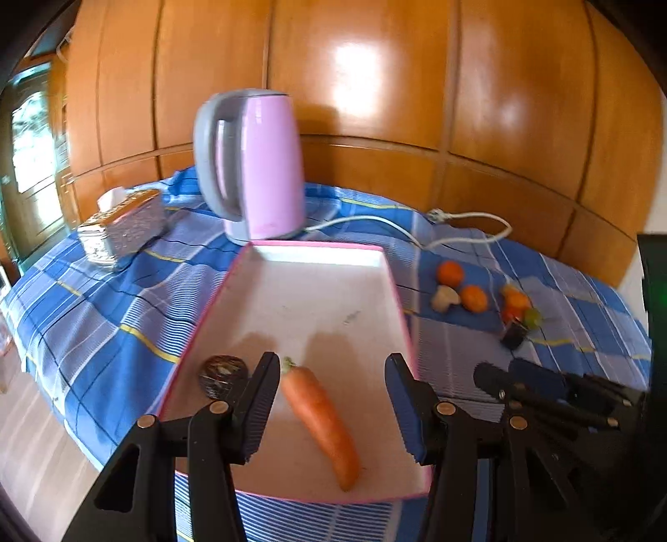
How far off is the pink-rimmed white tray @ column 322, row 246 from whoever took this picture? Answer in mm. No need to be exact. 346 millimetres
Is the distance from the camera to the silver tissue box @ column 124, row 225 greater than the distance to the dark wrinkled fruit @ column 221, row 375? Yes or no? yes
What's the as-the-crow-flies distance from the pink-rimmed white tray @ column 322, row 246 to the dark wrinkled fruit @ column 221, row 375? Answer in mm. No need to be exact. 222 millimetres
Quick one: depth of the pink kettle @ column 253, row 162? Answer in mm. No need to be exact. 311 millimetres
Distance of the carrot @ column 322, row 421 from the lens? Answer in mm. No need to be exact. 158 millimetres
